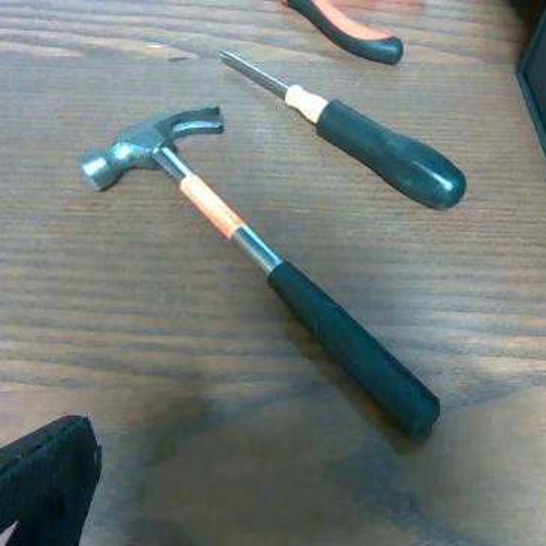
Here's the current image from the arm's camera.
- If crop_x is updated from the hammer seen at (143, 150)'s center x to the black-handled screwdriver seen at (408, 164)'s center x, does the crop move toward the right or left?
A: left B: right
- B
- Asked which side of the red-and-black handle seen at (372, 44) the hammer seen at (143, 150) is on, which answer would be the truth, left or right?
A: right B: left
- B
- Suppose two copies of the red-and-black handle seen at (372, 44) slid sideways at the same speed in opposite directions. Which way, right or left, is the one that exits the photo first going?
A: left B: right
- B
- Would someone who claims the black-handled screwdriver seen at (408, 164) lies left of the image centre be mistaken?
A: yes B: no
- A
